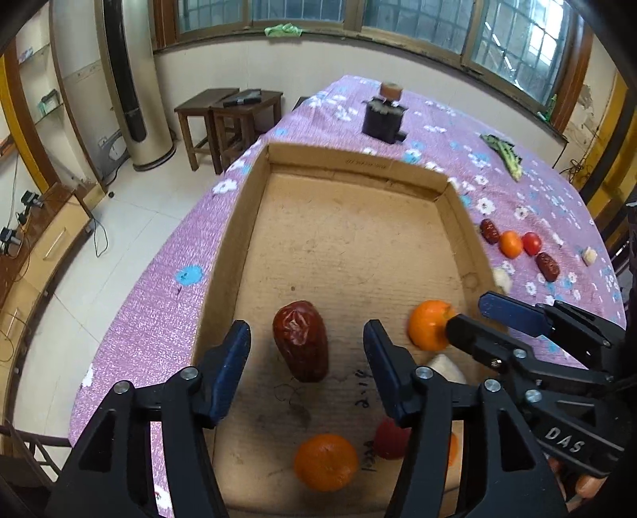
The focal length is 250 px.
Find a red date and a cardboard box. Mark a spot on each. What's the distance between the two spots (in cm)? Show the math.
Red date: pixel (301, 342), depth: about 12.7 cm
Cardboard box: pixel (354, 165), depth: about 23.3 cm
Difference in the image plane: about 14.9 cm
Depth difference = 23.3 - 12.7 = 10.6 cm
Straight-line distance = sqrt(difference in the image plane^2 + depth difference^2) = sqrt(14.9^2 + 10.6^2) = 18.3 cm
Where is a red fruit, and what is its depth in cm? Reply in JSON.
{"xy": [389, 438], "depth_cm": 10.3}
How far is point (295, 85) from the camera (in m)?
1.149
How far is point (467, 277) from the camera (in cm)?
19.1
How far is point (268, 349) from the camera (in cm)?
14.8
